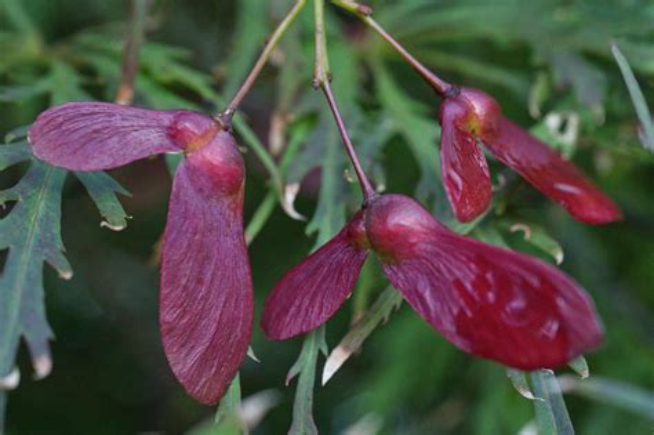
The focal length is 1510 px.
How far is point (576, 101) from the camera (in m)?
0.156
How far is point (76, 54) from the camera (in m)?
0.158
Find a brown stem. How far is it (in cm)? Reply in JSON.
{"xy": [348, 144], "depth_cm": 11.6}
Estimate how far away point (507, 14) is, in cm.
16.9
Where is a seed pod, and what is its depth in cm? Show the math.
Pixel: (206, 272)
Edges: (203, 402), (220, 131)
Size in the image = √((220 − 203)² + (402 − 131)²) = 272 px
Actual size ≈ 2.0 cm
Distance from the camera = focal length × actual size ÷ size in the image = 1510 × 2.0 ÷ 272 = 11.1 cm
